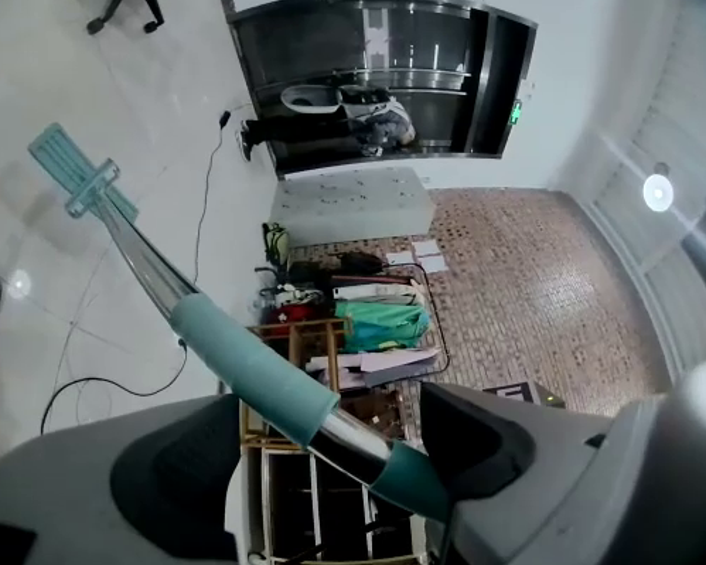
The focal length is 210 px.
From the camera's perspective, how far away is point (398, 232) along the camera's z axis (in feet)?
8.262

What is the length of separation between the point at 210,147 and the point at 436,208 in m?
2.714

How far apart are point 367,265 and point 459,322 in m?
1.049

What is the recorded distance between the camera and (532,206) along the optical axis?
9.377 ft

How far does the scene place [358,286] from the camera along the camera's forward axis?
1649 mm

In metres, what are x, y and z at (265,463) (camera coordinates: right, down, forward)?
(-0.520, 1.115, 1.008)

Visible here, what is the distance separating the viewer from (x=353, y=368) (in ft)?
4.806

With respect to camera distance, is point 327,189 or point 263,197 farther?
point 327,189

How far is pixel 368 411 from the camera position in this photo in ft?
3.991

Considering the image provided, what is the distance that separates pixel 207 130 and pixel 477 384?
2.870 m

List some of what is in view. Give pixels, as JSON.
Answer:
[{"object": "handle", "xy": [258, 377]}]

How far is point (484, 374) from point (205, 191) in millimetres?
2573

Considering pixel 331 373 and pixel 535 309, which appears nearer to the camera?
pixel 331 373

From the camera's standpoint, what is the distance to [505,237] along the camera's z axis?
2.509 metres

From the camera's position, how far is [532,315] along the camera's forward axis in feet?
6.354

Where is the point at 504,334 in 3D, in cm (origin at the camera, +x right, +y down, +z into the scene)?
(149.7, 51.1, 185.4)

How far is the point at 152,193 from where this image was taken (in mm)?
675

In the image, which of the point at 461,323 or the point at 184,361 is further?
the point at 461,323
